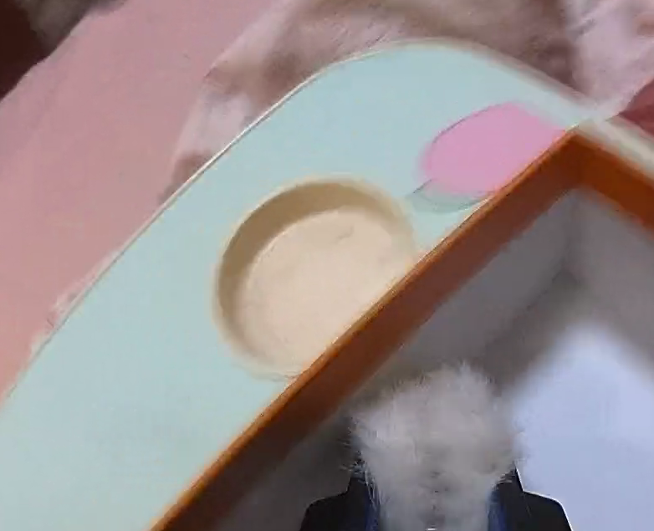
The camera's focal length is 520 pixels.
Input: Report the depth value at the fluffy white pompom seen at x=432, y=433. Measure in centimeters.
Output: Somewhere near 10.8 cm.
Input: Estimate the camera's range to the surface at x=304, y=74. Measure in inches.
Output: 10.8 in.
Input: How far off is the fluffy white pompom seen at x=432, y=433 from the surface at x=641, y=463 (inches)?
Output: ~2.5 in
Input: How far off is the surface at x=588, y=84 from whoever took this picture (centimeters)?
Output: I'd estimate 36.6 cm.
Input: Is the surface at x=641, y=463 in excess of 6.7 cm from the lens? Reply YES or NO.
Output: YES
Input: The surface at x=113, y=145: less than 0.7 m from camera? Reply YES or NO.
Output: YES
